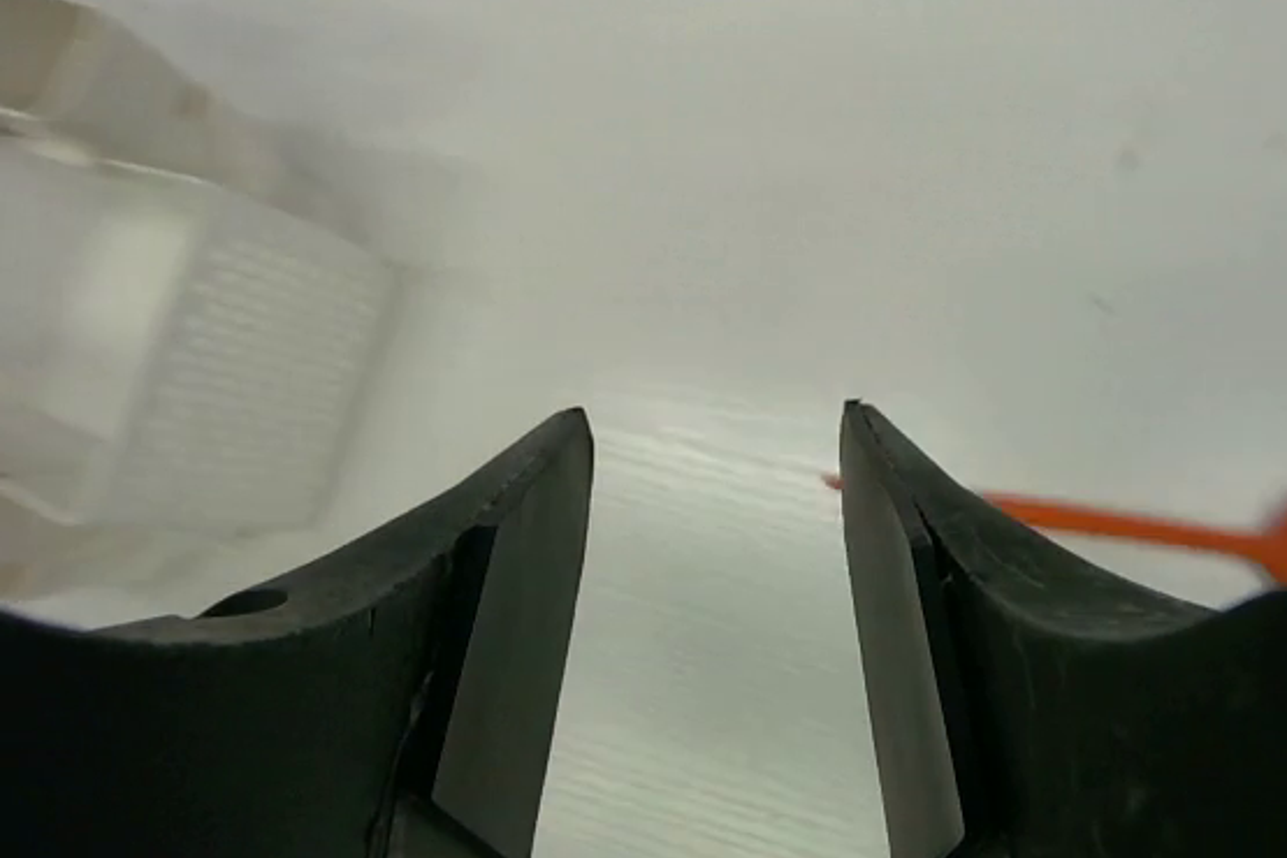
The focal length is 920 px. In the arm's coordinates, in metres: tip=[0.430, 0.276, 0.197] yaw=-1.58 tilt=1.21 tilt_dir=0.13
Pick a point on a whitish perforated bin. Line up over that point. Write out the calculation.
Whitish perforated bin: pixel (188, 328)
Going straight down, the gripper lands at: (902, 514)
Gap right in the image ≈ -0.225 m
Gap up in the image ≈ 0.064 m
Image right, in the arm's axes = (cos(yaw), sin(yaw)) = (cos(-1.58), sin(-1.58)) = (-0.009, -1.000)
Image up, in the arm's axes = (-sin(yaw), cos(yaw)) = (1.000, -0.009)
Move = gap right × image right + gap up × image up = -0.225 × (-0.009, -1.000) + 0.064 × (1.000, -0.009) = (0.066, 0.224) m
Target = tip + move = (0.430, 0.276) + (0.066, 0.224) = (0.496, 0.500) m
Distance to move = √(0.066² + 0.224²) = 0.234 m
Lined up to begin with (within 0.02 m)? 0.234 ≥ 0.02, so no
